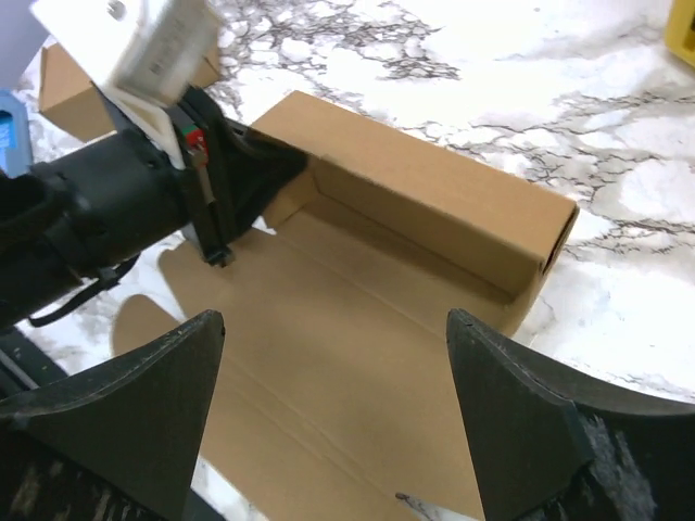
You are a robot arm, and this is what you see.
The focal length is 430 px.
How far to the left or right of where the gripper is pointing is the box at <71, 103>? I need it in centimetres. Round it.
left 27
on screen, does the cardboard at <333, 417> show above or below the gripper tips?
below
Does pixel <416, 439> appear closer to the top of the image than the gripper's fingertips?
no
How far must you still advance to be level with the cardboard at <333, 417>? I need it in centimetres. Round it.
2
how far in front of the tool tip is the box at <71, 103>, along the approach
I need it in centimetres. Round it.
31
